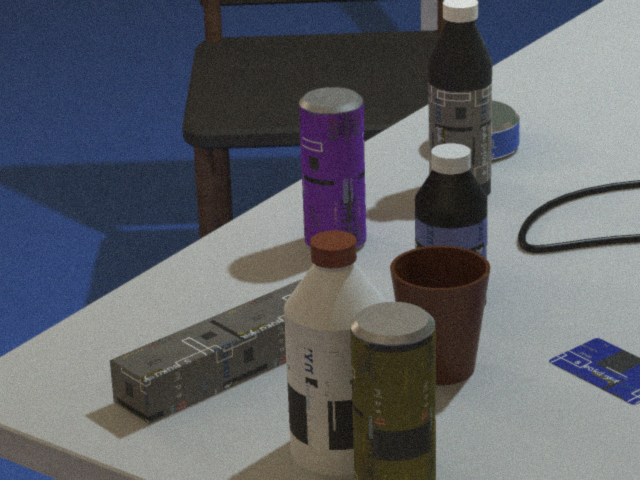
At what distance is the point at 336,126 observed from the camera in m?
1.43

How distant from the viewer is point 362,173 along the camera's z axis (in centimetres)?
146.9

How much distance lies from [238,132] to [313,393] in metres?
1.39

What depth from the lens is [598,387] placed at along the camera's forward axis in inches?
50.25

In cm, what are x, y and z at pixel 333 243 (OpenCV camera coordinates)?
(0.9, 0.2, 114.1)

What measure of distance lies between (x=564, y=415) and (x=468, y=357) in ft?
0.28

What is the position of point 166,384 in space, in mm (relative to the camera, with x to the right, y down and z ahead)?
(-109, 102, 1249)

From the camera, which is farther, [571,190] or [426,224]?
[571,190]

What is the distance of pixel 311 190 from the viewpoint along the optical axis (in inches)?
57.75

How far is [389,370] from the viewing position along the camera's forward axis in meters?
1.08

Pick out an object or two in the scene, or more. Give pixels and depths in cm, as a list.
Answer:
- bottle (324, 354): 114.4 cm
- cup (446, 304): 124.8 cm

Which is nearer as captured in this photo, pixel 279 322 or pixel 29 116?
pixel 279 322

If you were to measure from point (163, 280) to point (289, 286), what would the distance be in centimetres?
14.3

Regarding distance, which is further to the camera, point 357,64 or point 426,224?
point 357,64

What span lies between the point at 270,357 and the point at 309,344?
170mm

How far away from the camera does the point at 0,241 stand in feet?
10.80

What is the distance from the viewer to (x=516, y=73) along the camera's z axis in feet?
6.14

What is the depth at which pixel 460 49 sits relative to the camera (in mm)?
1522
